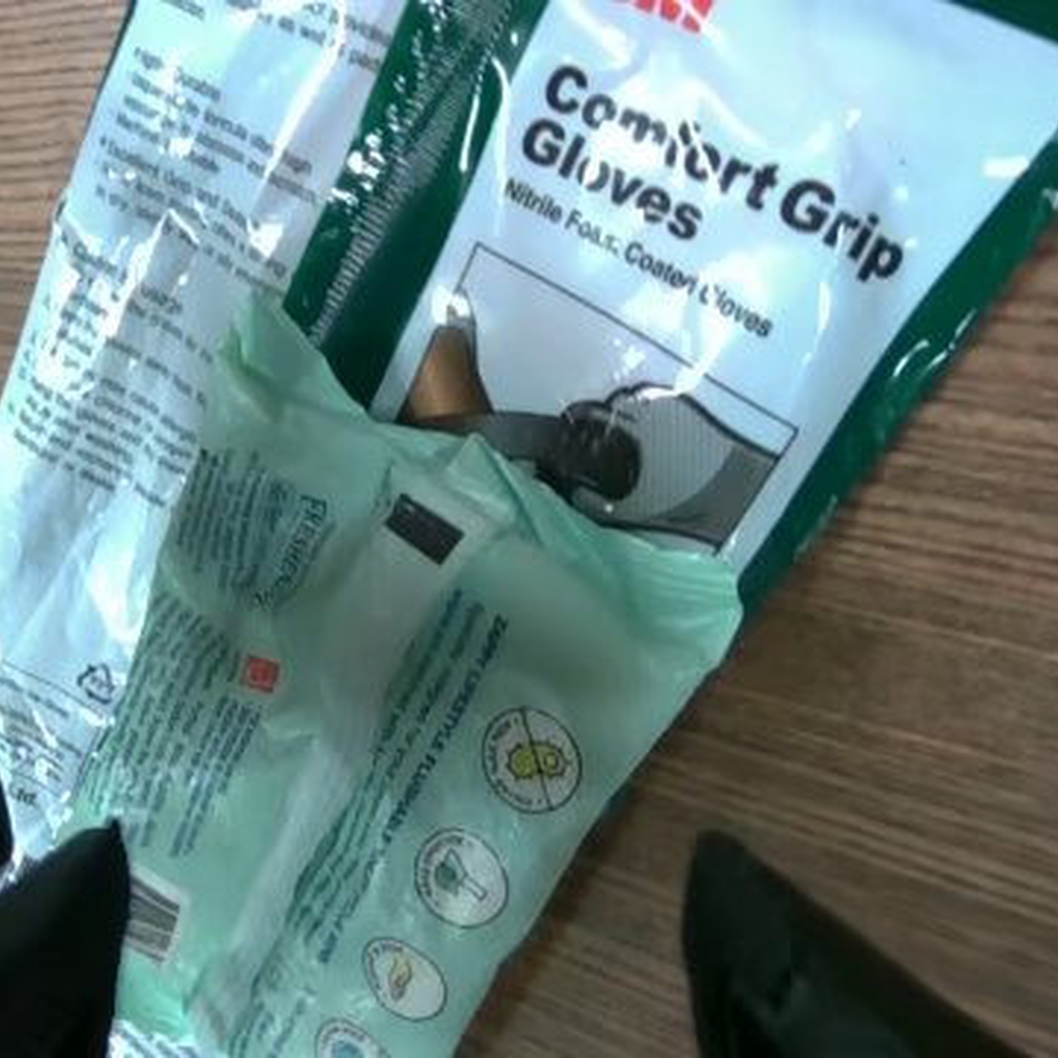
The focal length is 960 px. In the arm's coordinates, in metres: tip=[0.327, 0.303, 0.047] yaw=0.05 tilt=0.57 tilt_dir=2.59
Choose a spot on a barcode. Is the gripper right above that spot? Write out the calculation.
Barcode: pixel (157, 900)
Spot straight below the gripper: (508, 782)
Error right in the picture ≈ -0.060 m
Error up in the picture ≈ -0.031 m
Picture right, in the arm's axes = (cos(yaw), sin(yaw)) = (cos(0.05), sin(0.05)) = (0.999, 0.050)
Picture up, in the arm's axes = (-sin(yaw), cos(yaw)) = (-0.050, 0.999)
Move = error right · picture right + error up · picture up = -0.060 · (0.999, 0.050) + (-0.031) · (-0.050, 0.999) = (-0.058, -0.034) m
Goal = tip + move = (0.327, 0.303) + (-0.058, -0.034) = (0.269, 0.269) m
Distance to move = √((-0.058)² + (-0.034)²) = 0.067 m
Lined up (within 0.02 m)? 0.067 ≥ 0.02, so no
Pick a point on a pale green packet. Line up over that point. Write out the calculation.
Pale green packet: pixel (430, 650)
Spot straight below the gripper: (508, 782)
Error right in the picture ≈ -0.011 m
Error up in the picture ≈ 0.016 m
Picture right, in the arm's axes = (cos(yaw), sin(yaw)) = (cos(0.05), sin(0.05)) = (0.999, 0.050)
Picture up, in the arm's axes = (-sin(yaw), cos(yaw)) = (-0.050, 0.999)
Move = error right · picture right + error up · picture up = -0.011 · (0.999, 0.050) + 0.016 · (-0.050, 0.999) = (-0.012, 0.015) m
Goal = tip + move = (0.327, 0.303) + (-0.012, 0.015) = (0.315, 0.318) m
Distance to move = √((-0.012)² + 0.015²) = 0.019 m
Lined up already (within 0.02 m)? 0.019 < 0.02, so yes
